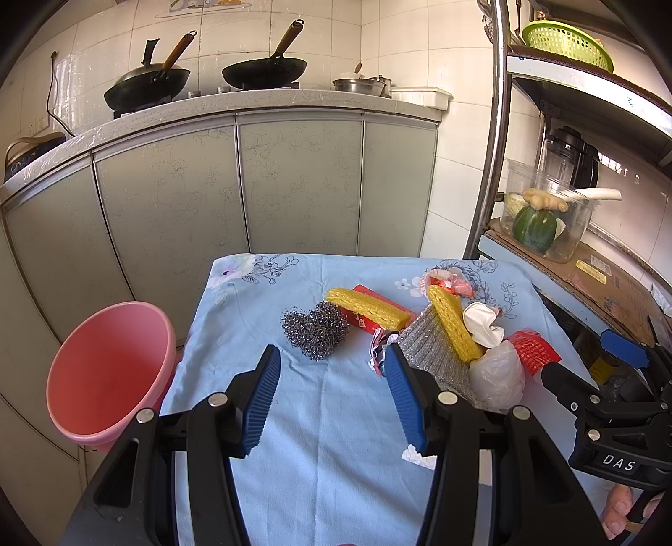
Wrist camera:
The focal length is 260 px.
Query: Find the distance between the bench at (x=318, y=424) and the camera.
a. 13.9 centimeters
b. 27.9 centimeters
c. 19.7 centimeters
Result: c. 19.7 centimeters
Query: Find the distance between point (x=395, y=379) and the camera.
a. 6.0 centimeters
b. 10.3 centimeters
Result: b. 10.3 centimeters
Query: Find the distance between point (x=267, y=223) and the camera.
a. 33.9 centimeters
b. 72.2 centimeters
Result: b. 72.2 centimeters
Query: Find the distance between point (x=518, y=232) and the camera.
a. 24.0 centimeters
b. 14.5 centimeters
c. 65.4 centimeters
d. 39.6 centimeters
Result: d. 39.6 centimeters
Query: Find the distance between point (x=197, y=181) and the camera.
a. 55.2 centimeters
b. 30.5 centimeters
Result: a. 55.2 centimeters
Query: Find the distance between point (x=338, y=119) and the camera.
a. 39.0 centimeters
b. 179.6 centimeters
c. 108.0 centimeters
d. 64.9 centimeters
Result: d. 64.9 centimeters
